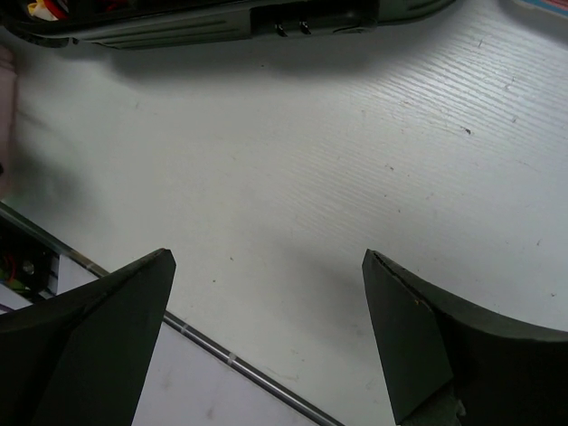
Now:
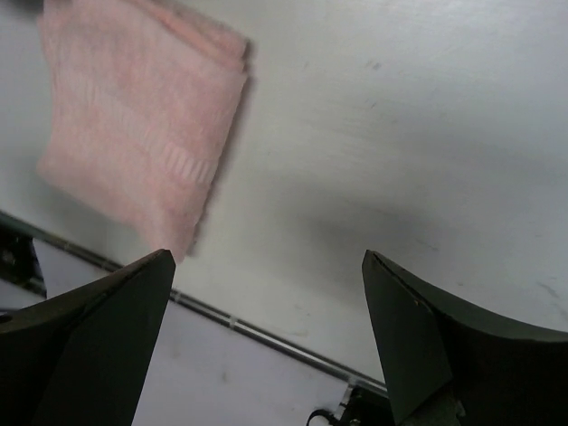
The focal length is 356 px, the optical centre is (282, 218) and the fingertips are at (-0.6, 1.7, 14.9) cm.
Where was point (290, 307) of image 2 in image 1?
[287, 350]
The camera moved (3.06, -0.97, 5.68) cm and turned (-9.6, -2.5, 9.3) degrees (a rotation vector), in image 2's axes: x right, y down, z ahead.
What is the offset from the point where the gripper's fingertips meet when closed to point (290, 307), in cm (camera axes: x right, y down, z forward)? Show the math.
Match in image 1: (287, 350)
Lens distortion: small
Without the rotation = (287, 350) rotated by (9.6, 2.5, -9.3) degrees = (318, 282)
Shift in x = 318 - 290 = 28 px
Pixels from centre = 318 - 282 = 36 px
Depth = (focal length × move right - pixels from centre × move ahead) / shift = (356 × 3.06 - 36 × 5.68) / 28 = (1089.36 - 204.48) / 28 = 884.88 / 28 = 31.6 cm
Right of the camera = (x - centre x) × depth / focal length = (290 - 282) × 31.6 / 356 = 0.7 cm
Down from the camera = (y - centre y) × depth / focal length = (307 - 218) × 31.6 / 356 = 7.9 cm
From the fingertips = (right, down, depth) - fingertips = (0.7, 7.9, 31.6) - (-0.6, 1.7, 14.9) = (1.3, 6.2, 16.7) cm
If I closed now, would that point be between the fingertips? no
